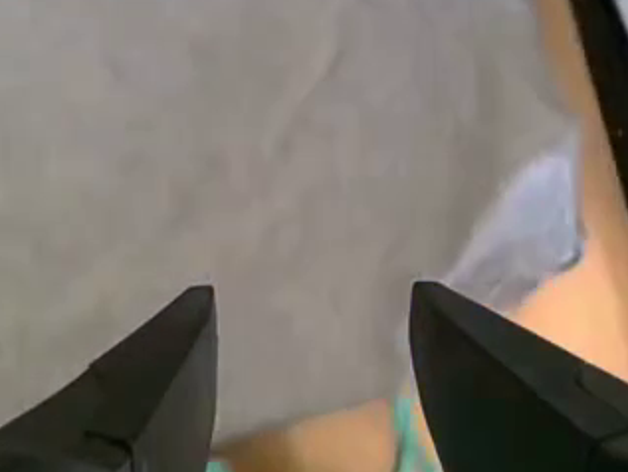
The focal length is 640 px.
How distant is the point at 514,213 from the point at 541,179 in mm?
29

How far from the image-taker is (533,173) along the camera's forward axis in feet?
1.25

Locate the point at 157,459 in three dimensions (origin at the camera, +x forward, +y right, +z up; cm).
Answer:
(6.6, -1.6, -2.3)

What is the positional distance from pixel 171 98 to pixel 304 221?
8.8 cm

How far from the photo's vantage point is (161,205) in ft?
0.96

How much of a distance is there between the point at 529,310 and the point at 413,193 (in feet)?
0.31

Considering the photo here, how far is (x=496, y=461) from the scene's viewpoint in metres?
0.08

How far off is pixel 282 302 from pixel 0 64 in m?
0.17

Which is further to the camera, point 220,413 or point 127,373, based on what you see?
point 220,413

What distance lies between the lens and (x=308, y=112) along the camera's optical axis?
326mm

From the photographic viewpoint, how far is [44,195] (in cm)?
27.1

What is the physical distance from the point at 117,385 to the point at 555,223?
353 millimetres

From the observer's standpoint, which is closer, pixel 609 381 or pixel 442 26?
pixel 609 381

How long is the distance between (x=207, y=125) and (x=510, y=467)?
0.25m

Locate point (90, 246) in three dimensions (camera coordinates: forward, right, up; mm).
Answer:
(278, -100, -5)

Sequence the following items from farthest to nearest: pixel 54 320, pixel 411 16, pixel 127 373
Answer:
1. pixel 411 16
2. pixel 54 320
3. pixel 127 373

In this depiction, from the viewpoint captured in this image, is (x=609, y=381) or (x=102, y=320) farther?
(x=102, y=320)

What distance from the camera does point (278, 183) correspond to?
0.32m

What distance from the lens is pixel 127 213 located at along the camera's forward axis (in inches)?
11.23

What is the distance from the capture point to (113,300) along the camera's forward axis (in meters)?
0.28

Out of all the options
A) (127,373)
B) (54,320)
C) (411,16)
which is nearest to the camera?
(127,373)

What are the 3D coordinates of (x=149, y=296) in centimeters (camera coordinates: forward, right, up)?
(28.7, -7.5, -2.7)

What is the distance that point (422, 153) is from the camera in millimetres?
351
